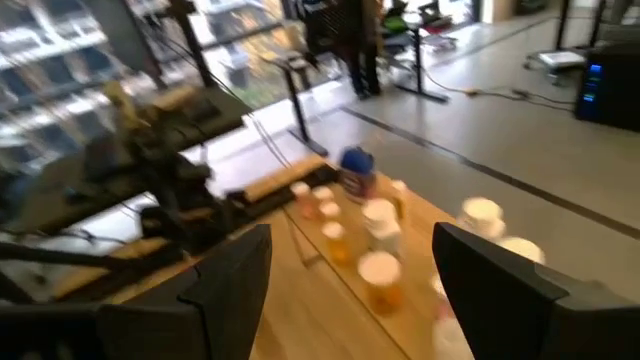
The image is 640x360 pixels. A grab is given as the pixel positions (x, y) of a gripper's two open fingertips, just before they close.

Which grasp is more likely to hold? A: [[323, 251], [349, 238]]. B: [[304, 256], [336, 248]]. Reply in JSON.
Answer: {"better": "A", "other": "finger_hits_object"}

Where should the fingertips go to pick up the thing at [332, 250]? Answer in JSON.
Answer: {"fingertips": [[321, 249], [352, 240]]}

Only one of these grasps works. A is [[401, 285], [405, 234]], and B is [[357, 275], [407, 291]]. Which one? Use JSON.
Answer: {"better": "B", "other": "finger_hits_object"}

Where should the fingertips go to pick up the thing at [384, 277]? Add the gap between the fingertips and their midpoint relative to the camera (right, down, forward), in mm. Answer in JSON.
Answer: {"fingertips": [[347, 288], [416, 274]], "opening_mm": 83, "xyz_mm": [65, 121, 383]}

